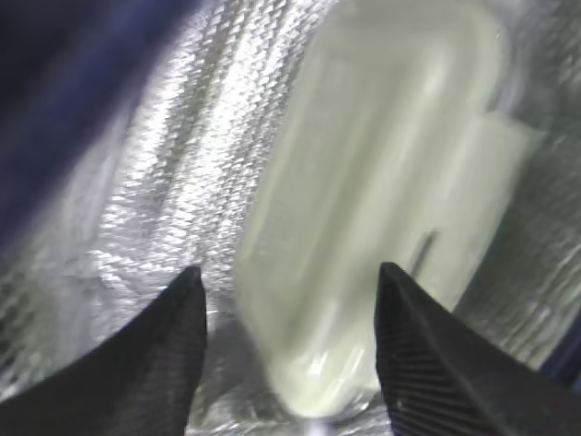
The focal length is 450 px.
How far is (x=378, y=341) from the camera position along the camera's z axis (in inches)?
4.40

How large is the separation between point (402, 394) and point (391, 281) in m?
0.024

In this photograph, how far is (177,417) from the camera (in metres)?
0.096

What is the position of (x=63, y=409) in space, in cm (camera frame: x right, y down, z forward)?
(-3.0, 2.6, 6.2)

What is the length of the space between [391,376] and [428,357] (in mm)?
25

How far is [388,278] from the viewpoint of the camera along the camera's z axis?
10.7 centimetres

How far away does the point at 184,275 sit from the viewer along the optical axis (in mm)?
109

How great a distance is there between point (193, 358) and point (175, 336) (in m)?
0.018

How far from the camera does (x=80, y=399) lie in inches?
2.56

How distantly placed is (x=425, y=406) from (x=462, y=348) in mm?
12

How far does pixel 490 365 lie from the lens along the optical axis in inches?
2.94

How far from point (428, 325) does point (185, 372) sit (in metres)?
0.053

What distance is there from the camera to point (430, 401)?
0.260 ft

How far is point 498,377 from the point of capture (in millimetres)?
71

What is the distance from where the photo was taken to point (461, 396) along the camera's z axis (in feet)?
0.219

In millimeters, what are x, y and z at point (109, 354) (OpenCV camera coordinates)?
(-31, 23, 78)

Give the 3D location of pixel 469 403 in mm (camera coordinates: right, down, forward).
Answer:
(25, 26, 65)
